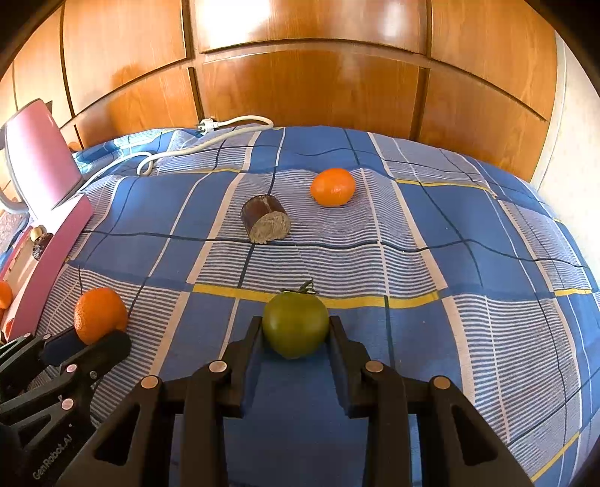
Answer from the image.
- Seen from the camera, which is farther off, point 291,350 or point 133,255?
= point 133,255
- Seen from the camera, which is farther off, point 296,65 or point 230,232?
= point 296,65
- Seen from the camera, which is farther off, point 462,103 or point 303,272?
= point 462,103
